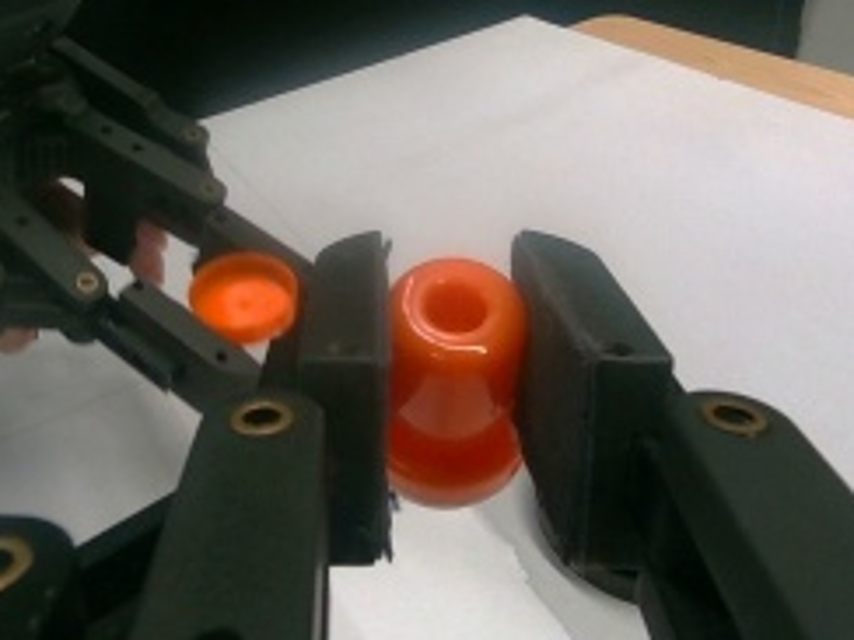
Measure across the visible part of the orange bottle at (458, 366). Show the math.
Actual size ≈ 3.2 cm
Edge pixels: (455, 505), (461, 261)
Size in the image = √((461 − 455)² + (505 − 261)²) = 244 px
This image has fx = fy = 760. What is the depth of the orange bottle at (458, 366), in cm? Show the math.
Depth = focal length × actual size ÷ size in the image = 760 × 3.2 ÷ 244 = 10.0 cm
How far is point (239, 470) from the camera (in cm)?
6.3
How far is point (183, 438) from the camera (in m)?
0.28
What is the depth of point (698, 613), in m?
0.07
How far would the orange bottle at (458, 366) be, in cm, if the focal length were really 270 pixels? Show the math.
Depth = focal length × actual size ÷ size in the image = 270 × 3.2 ÷ 244 = 3.5 cm
